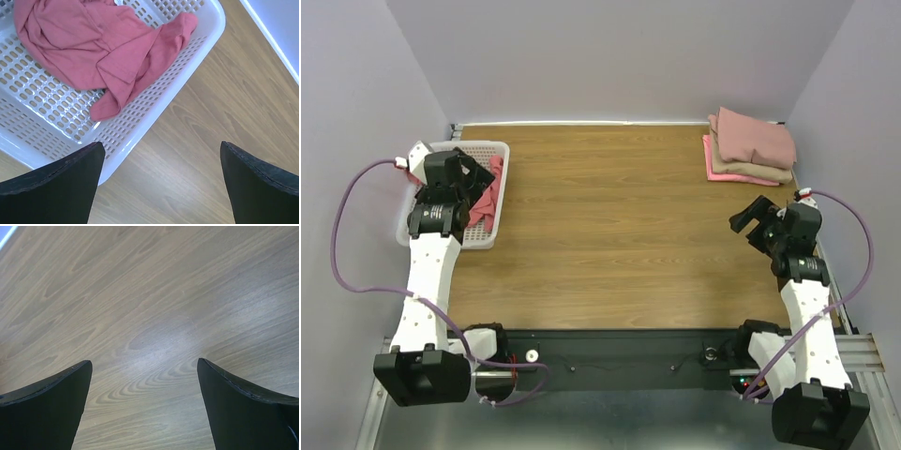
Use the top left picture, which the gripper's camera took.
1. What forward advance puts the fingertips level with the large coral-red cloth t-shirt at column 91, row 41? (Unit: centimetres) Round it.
Around 21 cm to go.
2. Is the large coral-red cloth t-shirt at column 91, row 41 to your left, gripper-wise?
yes
